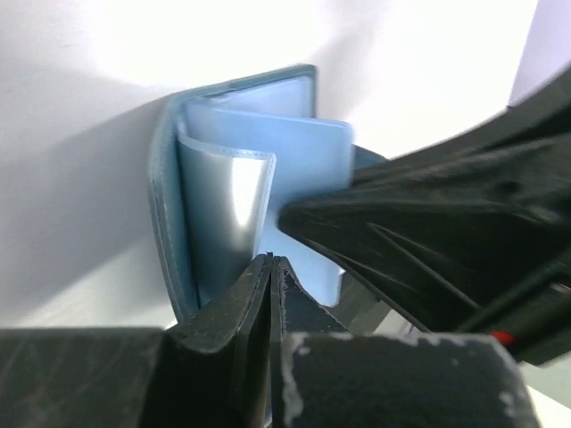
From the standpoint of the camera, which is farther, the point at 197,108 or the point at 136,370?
the point at 197,108

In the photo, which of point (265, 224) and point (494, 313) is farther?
point (265, 224)

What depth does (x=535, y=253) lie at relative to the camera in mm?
117

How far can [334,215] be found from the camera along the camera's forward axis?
14.1 cm

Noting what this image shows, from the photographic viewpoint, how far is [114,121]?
0.438 ft

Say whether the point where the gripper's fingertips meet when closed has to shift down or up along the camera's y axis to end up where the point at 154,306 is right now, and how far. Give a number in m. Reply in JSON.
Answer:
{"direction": "down", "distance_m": 0.025}

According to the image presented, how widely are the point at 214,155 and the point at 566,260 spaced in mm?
109

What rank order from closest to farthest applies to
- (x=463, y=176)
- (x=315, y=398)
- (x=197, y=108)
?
(x=315, y=398) → (x=463, y=176) → (x=197, y=108)

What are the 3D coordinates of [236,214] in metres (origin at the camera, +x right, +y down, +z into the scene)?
(-0.017, 0.000, 0.134)

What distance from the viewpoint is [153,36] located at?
0.13 metres

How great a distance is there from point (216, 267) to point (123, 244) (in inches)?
1.58

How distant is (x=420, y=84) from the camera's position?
31.0 centimetres

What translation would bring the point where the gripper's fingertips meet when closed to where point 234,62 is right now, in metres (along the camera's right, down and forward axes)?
(-0.018, -0.082, 0.014)

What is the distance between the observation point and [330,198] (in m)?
0.14

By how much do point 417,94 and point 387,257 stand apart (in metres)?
0.22

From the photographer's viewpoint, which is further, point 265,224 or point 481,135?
point 265,224

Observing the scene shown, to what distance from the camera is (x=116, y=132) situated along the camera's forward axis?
0.14 m

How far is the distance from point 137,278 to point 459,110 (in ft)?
1.22

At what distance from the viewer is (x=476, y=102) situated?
0.44 m

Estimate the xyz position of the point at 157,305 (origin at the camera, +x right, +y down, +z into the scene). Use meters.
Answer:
(-0.060, 0.043, 0.180)

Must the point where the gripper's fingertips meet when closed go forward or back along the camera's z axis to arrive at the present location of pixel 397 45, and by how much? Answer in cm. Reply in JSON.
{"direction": "forward", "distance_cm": 11.2}

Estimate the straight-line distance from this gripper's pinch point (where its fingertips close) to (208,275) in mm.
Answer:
26

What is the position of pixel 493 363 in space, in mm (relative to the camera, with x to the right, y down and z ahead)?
(18, 13, 32)

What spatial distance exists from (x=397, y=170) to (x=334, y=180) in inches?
0.92

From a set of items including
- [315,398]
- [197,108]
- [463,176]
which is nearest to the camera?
[315,398]

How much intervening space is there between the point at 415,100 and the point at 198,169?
0.24 meters

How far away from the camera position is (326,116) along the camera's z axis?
228 millimetres
